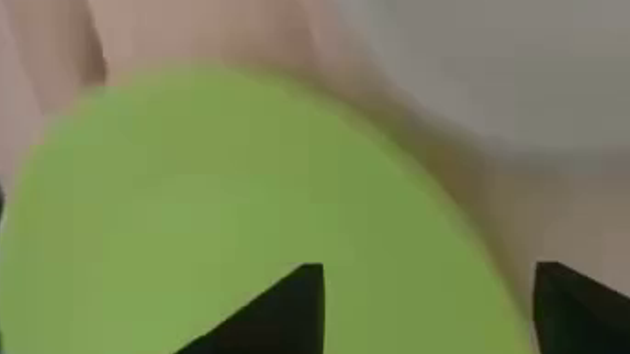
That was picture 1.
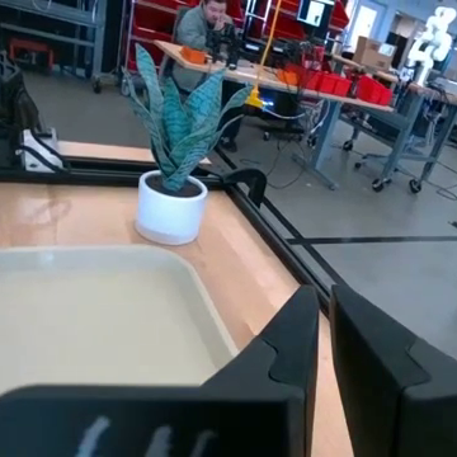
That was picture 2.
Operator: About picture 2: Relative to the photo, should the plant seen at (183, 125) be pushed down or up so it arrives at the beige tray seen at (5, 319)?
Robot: Down
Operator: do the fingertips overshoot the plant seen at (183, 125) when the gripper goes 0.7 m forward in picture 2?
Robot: Yep
